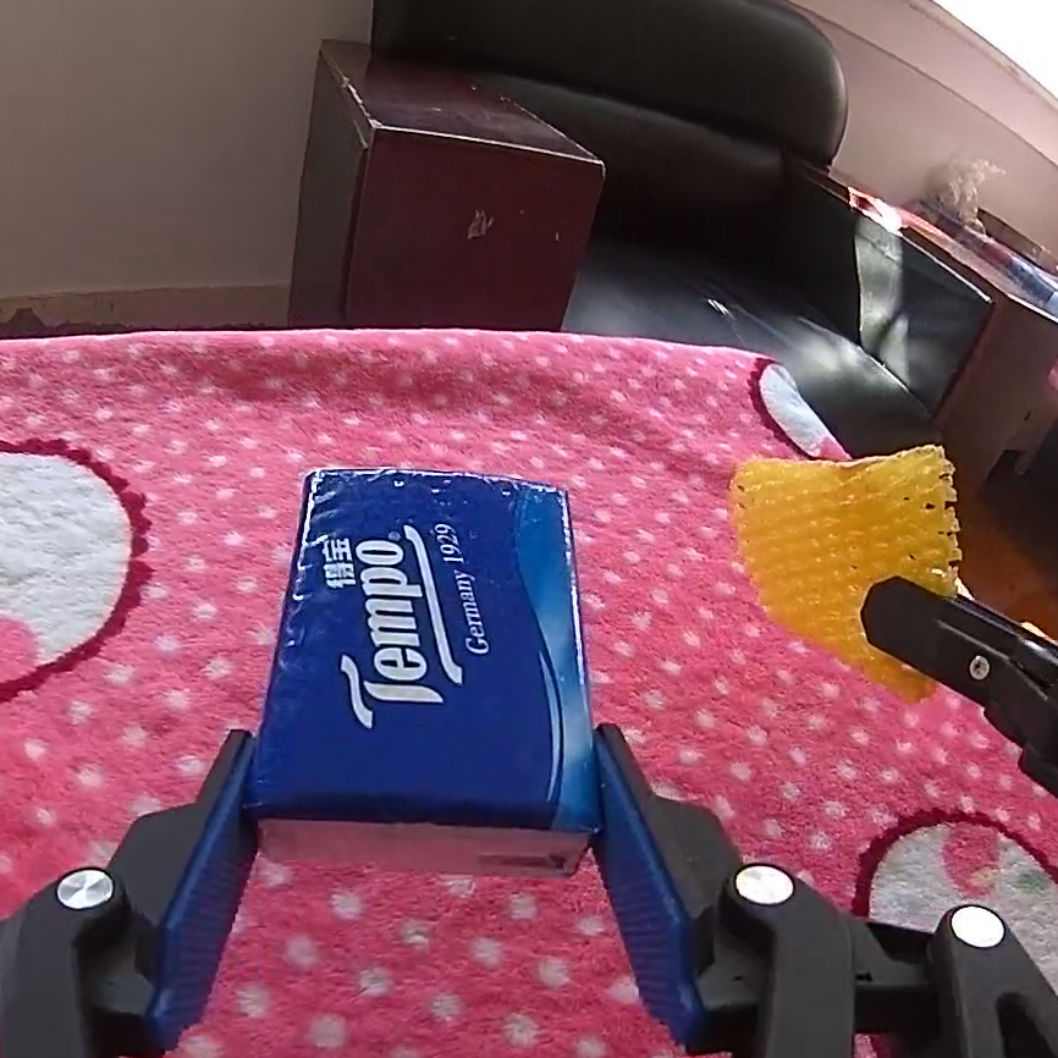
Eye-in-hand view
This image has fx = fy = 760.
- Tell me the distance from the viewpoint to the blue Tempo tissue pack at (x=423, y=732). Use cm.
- The blue Tempo tissue pack at (x=423, y=732) sits 11.1 cm from the camera.
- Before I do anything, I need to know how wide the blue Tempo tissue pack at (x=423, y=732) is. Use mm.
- Measured across, the blue Tempo tissue pack at (x=423, y=732) comes to 51 mm.
